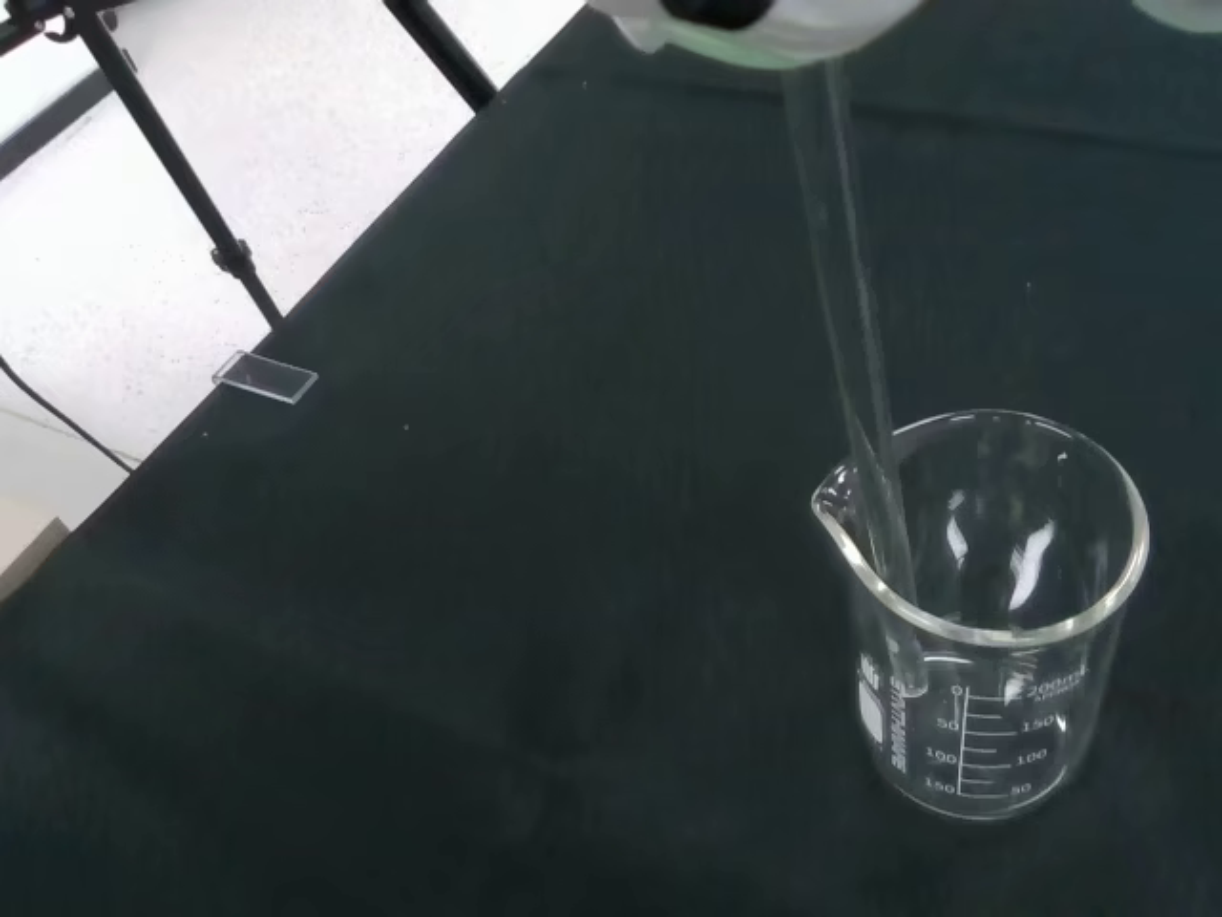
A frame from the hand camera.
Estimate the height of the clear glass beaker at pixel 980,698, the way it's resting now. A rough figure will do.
I'd say 10 cm.
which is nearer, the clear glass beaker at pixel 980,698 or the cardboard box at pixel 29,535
That would be the clear glass beaker.
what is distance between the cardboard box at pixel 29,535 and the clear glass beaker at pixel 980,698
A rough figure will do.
It's about 37 cm.
